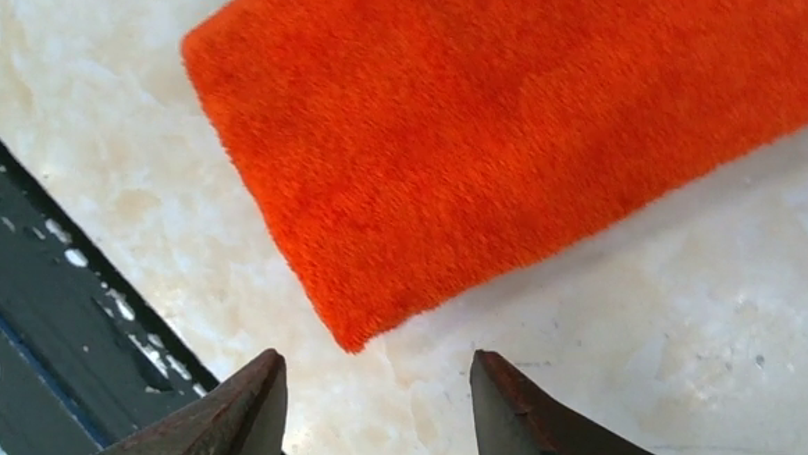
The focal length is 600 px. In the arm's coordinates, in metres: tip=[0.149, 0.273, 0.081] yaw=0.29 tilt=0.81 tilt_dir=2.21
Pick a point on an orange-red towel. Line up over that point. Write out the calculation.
Orange-red towel: at (469, 92)
Spot straight below the gripper: (453, 312)
Error right in the picture ≈ 0.009 m
Error up in the picture ≈ 0.072 m
Picture right, in the arm's axes = (cos(yaw), sin(yaw)) = (cos(0.29), sin(0.29)) = (0.958, 0.286)
Picture up, in the arm's axes = (-sin(yaw), cos(yaw)) = (-0.286, 0.958)
Move = error right * picture right + error up * picture up = 0.009 * (0.958, 0.286) + 0.072 * (-0.286, 0.958) = (-0.012, 0.072) m
Goal = tip + move = (0.149, 0.273) + (-0.012, 0.072) = (0.137, 0.345) m
Length of the move = sqrt((-0.012)^2 + 0.072^2) = 0.073 m
Lined up before moving (within 0.02 m)? 0.073 >= 0.02, so no
